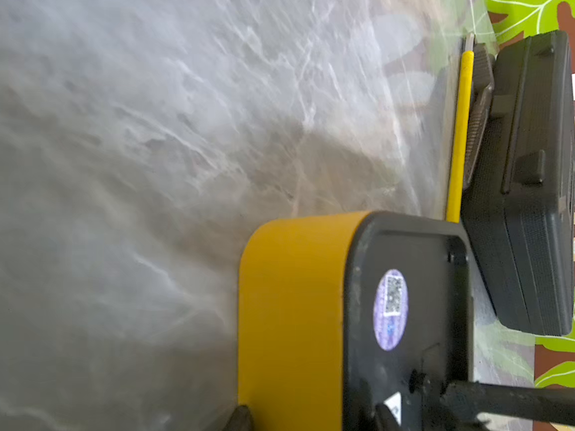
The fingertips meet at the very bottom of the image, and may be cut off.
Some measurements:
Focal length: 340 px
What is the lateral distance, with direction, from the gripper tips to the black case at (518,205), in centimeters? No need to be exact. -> 15 cm to the right
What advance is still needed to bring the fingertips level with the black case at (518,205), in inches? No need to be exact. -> 6 in
